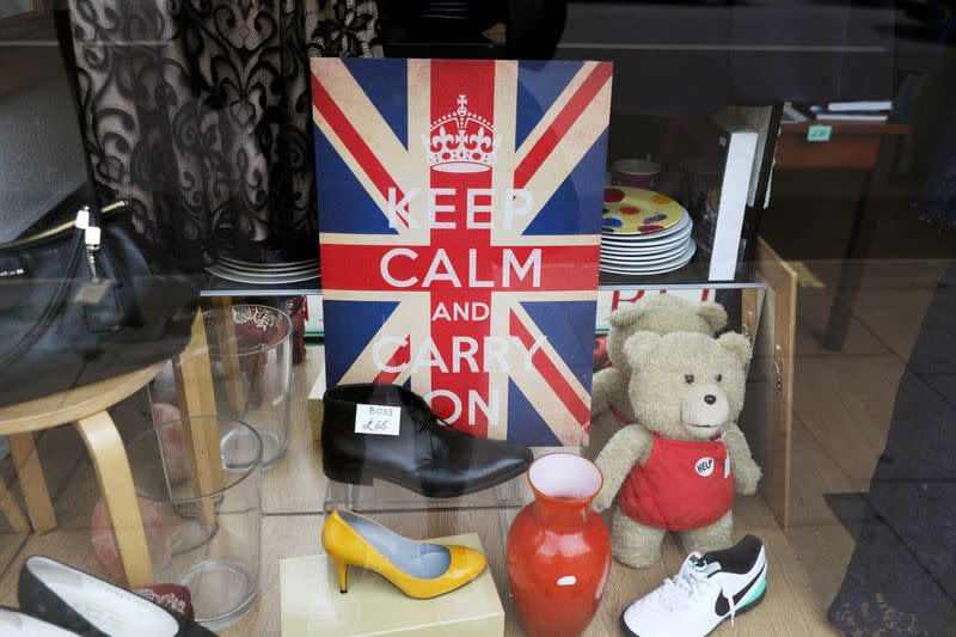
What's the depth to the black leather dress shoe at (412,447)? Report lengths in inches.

64.2

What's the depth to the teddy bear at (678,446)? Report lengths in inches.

64.5

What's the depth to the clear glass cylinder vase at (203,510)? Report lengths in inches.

61.1

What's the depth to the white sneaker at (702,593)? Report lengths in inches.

62.4

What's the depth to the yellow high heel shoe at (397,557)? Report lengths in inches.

61.0

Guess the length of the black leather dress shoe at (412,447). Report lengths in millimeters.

281

